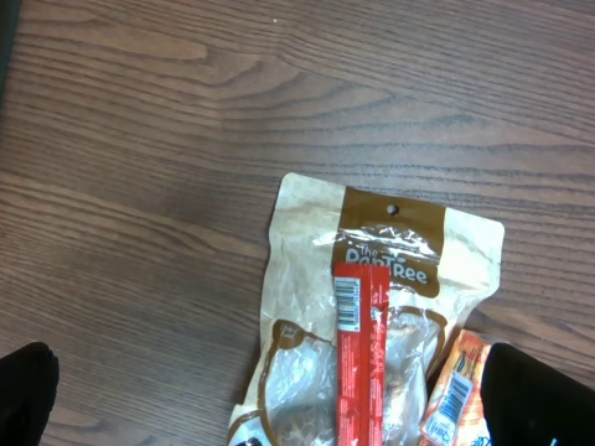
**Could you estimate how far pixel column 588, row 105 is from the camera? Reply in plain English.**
That's 11.2 in.

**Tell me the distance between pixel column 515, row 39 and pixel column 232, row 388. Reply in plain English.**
Best guess: 12.2 in.

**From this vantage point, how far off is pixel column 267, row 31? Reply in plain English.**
Its depth is about 10.8 in.

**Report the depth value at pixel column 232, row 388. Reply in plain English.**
It's about 11.4 in away.

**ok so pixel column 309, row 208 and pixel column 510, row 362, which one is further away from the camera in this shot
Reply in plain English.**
Pixel column 309, row 208 is farther.

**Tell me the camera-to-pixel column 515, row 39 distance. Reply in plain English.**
It's 11.0 in away.

